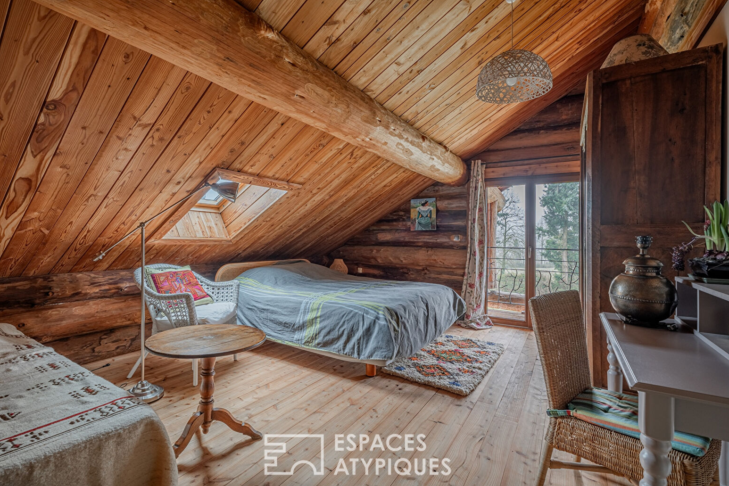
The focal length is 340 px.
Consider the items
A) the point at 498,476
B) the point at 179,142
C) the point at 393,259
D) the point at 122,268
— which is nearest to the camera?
the point at 498,476

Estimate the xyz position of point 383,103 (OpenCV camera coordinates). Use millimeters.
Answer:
(146, -1109, 2698)

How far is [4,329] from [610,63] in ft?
13.8

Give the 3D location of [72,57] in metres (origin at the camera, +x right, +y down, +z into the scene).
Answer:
(-1.27, -0.81, 1.45)

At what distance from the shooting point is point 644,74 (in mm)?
1851

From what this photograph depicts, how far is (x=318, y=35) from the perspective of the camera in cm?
188

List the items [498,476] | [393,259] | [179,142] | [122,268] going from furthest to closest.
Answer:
1. [393,259]
2. [122,268]
3. [179,142]
4. [498,476]

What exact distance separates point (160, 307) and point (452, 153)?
3407mm

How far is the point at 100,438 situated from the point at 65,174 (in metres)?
1.65

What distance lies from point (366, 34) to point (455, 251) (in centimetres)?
332

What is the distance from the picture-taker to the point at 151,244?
3.08m

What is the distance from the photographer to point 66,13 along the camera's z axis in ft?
3.83

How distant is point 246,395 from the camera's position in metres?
2.41

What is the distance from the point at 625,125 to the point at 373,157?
207 cm

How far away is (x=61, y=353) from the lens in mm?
2802

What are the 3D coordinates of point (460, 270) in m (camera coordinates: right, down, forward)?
(1.32, 0.39, 4.71)

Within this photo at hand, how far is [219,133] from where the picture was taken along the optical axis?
2.23 metres

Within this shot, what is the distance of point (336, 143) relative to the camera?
2.95 m

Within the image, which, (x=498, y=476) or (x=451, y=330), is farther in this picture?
(x=451, y=330)

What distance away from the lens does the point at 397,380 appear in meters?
2.72

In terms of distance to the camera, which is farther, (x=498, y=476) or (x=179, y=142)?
(x=179, y=142)

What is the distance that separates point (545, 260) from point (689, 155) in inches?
105

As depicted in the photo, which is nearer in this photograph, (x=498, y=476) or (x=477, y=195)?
(x=498, y=476)
